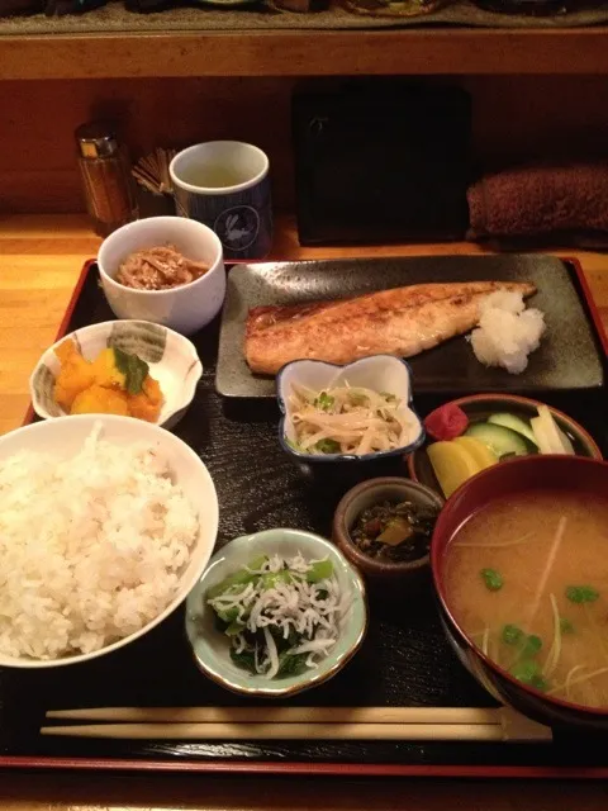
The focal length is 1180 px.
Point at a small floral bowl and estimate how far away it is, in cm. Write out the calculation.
Location: (218, 641)
Endpoints: (194, 653), (356, 572)
Size in pixels = √((356 − 194)² + (653 − 572)²) = 181 px
Real size ≈ 8.0 cm
Depth = focal length × real size / size in pixels = 1180 × 8.0 / 181 = 52.2 cm
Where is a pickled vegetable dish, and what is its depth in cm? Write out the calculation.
Location: (487, 441)
Endpoints: (427, 450), (563, 431)
Size in pixels = √((563 − 427)² + (450 − 431)²) = 137 px
Real size ≈ 6.9 cm
Depth = focal length × real size / size in pixels = 1180 × 6.9 / 137 = 59.4 cm
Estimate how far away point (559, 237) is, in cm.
76.5
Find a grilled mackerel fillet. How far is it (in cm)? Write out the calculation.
Location: (366, 325)
Endpoints: (245, 345), (533, 292)
Size in pixels = √((533 − 245)² + (345 − 292)²) = 293 px
Real size ≈ 16.8 cm
Depth = focal length × real size / size in pixels = 1180 × 16.8 / 293 = 67.7 cm
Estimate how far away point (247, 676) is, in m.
0.510
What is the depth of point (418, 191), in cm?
75.3
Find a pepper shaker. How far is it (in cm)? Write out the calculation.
Location: (105, 176)
Endpoints: (94, 122), (115, 228)
Size in pixels = √((115 − 94)² + (228 − 122)²) = 108 px
Real size ≈ 7.0 cm
Depth = focal length × real size / size in pixels = 1180 × 7.0 / 108 = 76.5 cm
